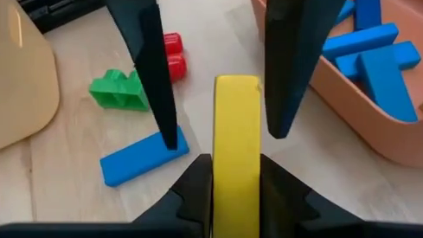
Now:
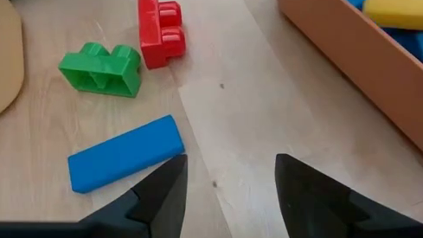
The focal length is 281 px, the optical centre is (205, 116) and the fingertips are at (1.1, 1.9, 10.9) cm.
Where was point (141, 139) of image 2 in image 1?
[156, 143]
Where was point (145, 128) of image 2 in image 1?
[158, 135]
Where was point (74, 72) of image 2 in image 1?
[101, 93]
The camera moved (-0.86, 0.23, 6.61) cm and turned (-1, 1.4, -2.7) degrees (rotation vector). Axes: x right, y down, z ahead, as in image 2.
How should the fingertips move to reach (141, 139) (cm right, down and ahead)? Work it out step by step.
Match in image 1: (156, 143)
Lens distortion: small
With the camera's turn undone = (156, 143) rotated by (1, -1.4, 2.7) degrees = (148, 136)
Disparity in x = 148 - 141 = 7 px, too small to triangulate
Depth by eye ≈ 21.8 cm
Right of the camera = (x - centre x) * depth / focal length = (141 - 205) * 21.8 / 281 = -5.0 cm
Down from the camera = (y - centre y) * depth / focal length = (139 - 116) * 21.8 / 281 = 1.8 cm
Offset = (right, down, depth) - fingertips = (-5.0, 1.8, 21.8) - (1.1, 1.9, 10.9) = (-6.1, -0.1, 10.9) cm
Is that point where the fingertips would close? no
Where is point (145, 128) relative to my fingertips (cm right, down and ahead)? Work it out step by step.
Match in image 1: (158, 135)
Lens distortion: small
With the camera's turn undone = (158, 135) rotated by (1, -1.4, 2.7) degrees = (150, 128)
Disparity in x = 150 - 145 = 5 px, too small to triangulate
Depth by eye ≈ 22.1 cm
Right of the camera = (x - centre x) * depth / focal length = (145 - 205) * 22.1 / 281 = -4.7 cm
Down from the camera = (y - centre y) * depth / focal length = (128 - 116) * 22.1 / 281 = 0.9 cm
Offset = (right, down, depth) - fingertips = (-4.7, 0.9, 22.1) - (1.1, 1.9, 10.9) = (-5.8, -1.0, 11.2) cm
Is that point where the fingertips would close? no
